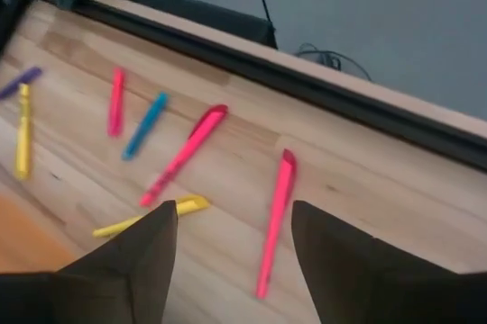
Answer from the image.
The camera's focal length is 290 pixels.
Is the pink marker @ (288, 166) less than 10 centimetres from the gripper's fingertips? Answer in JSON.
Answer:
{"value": false}
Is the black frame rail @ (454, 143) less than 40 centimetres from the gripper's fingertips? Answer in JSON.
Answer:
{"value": true}
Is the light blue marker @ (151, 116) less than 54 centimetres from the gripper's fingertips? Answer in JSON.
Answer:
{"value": true}
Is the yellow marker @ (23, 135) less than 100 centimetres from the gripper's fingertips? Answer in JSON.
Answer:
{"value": true}
